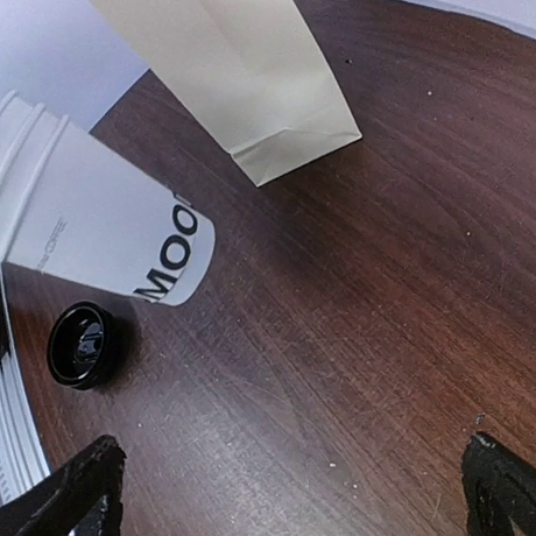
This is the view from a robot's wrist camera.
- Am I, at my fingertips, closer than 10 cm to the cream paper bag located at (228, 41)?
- no
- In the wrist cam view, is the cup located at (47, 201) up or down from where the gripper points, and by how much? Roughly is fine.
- up by 5 cm
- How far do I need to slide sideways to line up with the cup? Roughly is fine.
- left by 11 cm
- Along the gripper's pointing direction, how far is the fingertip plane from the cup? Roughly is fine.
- 9 cm
